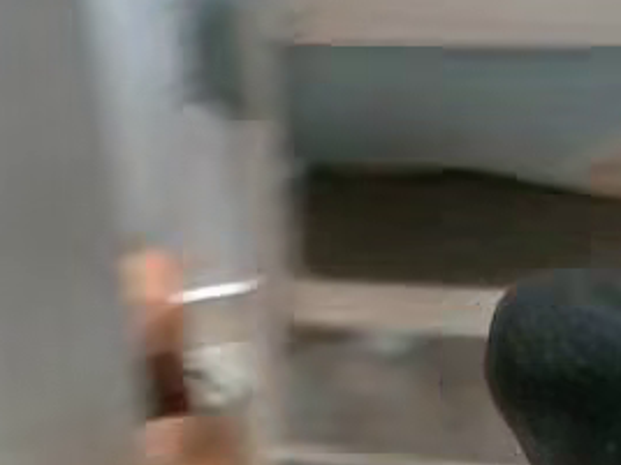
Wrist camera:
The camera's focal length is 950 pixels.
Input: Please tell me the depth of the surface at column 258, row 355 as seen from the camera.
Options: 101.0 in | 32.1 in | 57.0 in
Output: 32.1 in
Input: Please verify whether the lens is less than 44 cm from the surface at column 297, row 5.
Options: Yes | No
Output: No
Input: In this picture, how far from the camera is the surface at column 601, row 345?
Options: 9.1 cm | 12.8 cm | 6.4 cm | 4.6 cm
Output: 9.1 cm
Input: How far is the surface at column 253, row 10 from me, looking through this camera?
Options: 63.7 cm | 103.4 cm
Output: 63.7 cm
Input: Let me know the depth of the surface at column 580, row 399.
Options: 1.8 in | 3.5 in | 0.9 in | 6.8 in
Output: 3.5 in
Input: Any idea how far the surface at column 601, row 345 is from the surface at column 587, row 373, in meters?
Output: 0.003 m
